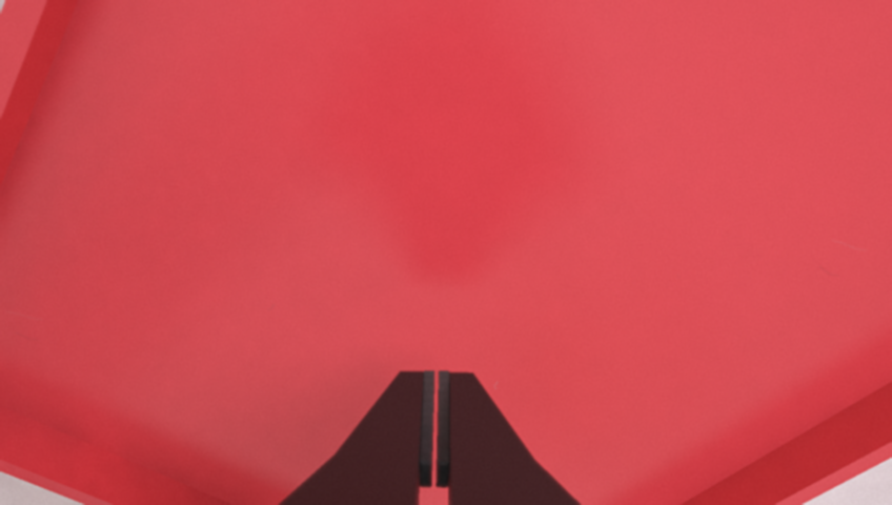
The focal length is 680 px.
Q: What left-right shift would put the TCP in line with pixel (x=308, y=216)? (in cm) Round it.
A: About 3 cm left, I think.
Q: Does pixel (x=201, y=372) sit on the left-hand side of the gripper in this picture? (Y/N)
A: Y.
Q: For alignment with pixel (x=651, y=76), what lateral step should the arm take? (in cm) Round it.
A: For pixel (x=651, y=76): 4 cm right.
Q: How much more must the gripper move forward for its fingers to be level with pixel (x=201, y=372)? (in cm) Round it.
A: Pixel (x=201, y=372): 2 cm.
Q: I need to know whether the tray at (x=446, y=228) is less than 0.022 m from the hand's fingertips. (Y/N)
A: N.
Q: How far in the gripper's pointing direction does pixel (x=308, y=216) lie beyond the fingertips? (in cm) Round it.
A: Roughly 2 cm.
